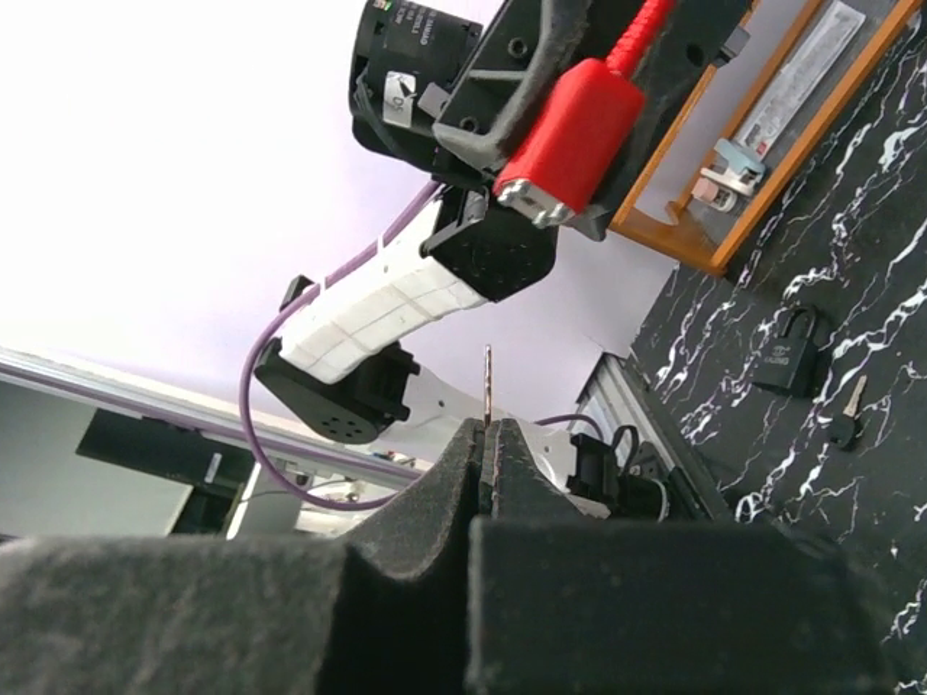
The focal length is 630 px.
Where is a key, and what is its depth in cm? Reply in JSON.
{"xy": [846, 426], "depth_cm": 50.6}
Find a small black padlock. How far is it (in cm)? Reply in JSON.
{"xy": [790, 355], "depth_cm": 56.7}
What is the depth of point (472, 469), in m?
0.114
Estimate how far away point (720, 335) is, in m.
0.721
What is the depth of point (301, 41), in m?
0.728
